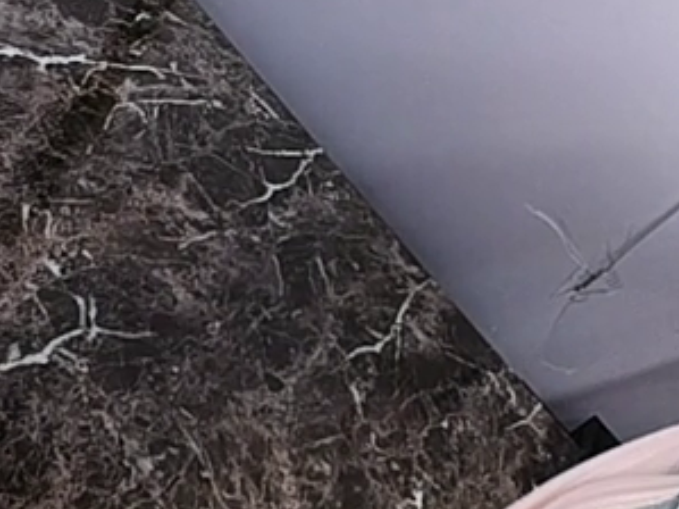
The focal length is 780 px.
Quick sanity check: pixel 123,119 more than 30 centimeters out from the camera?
Yep.
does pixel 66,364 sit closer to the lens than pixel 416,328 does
Yep.
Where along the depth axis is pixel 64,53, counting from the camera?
61.3 centimeters.
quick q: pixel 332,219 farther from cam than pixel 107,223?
Yep.
